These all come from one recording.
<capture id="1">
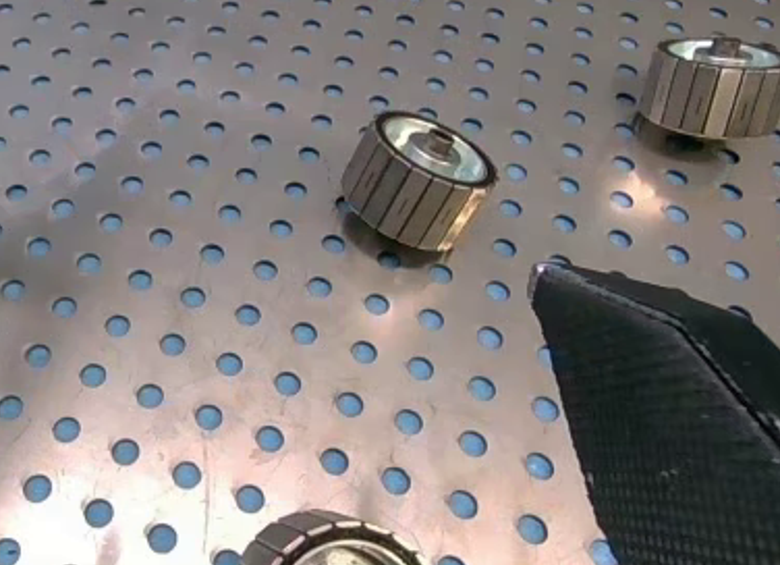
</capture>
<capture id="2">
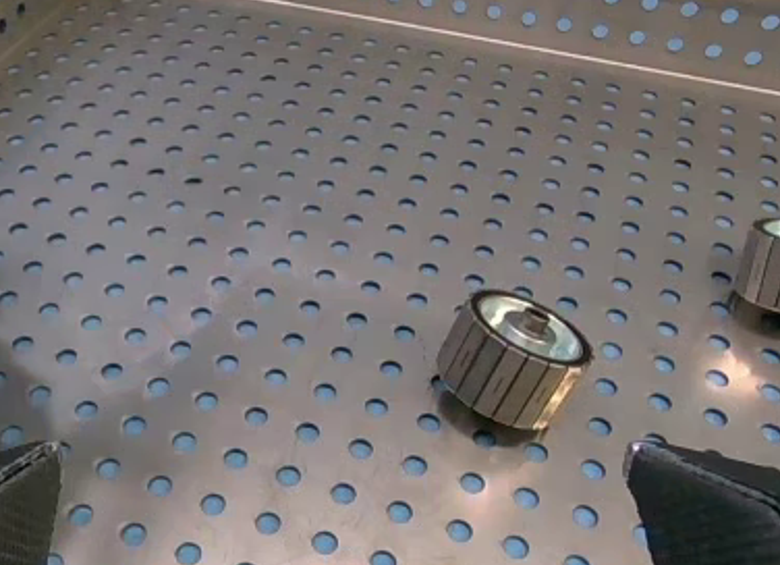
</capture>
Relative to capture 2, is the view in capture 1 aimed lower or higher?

lower

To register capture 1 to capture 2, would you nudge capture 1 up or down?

down

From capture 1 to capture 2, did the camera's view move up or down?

up

